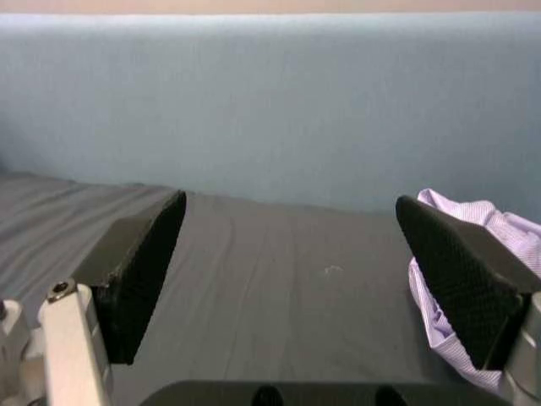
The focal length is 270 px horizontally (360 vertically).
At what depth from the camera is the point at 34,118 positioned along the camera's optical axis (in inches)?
29.42

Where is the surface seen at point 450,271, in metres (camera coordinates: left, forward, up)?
(-0.064, 0.095, -0.018)

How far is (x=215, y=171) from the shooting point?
0.709m

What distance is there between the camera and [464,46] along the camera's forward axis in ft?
1.819

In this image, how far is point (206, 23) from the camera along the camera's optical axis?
0.624m

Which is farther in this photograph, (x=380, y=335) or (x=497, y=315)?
(x=380, y=335)

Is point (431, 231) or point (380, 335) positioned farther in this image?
point (380, 335)

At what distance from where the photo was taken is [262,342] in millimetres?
349

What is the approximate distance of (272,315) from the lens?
0.381 metres

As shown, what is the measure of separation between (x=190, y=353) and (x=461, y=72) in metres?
0.651

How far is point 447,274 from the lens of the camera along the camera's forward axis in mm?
97

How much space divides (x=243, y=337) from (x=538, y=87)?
27.17 inches

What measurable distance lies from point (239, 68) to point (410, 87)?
1.248 feet

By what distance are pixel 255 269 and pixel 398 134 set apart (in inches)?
16.24

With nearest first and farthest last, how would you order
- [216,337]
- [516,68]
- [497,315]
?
[497,315]
[216,337]
[516,68]

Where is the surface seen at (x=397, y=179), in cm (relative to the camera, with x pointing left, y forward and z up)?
(-31.0, 65.1, 4.4)

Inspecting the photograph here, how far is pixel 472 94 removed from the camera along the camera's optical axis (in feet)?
1.889

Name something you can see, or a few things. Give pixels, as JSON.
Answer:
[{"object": "shirt", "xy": [498, 233]}]
